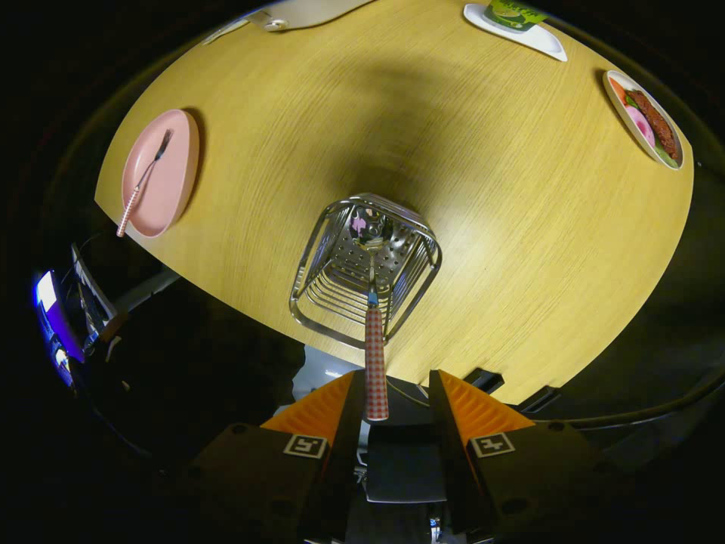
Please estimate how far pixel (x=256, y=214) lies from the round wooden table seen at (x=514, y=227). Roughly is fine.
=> approx. 27 cm
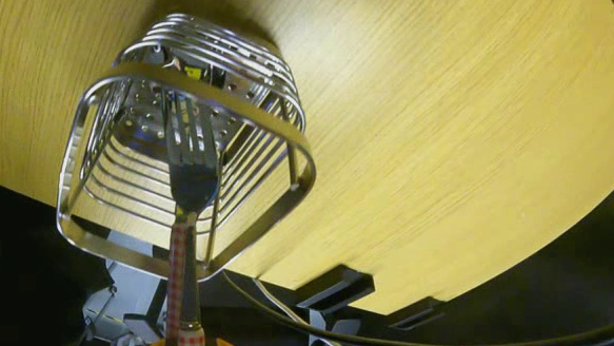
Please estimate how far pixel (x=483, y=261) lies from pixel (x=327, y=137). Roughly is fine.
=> approx. 28 cm
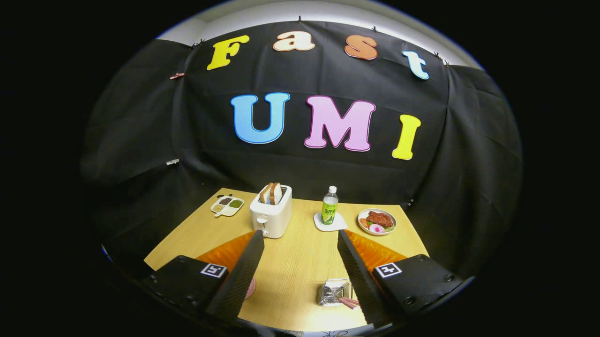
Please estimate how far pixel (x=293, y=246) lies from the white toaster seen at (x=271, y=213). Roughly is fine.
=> approx. 18 cm
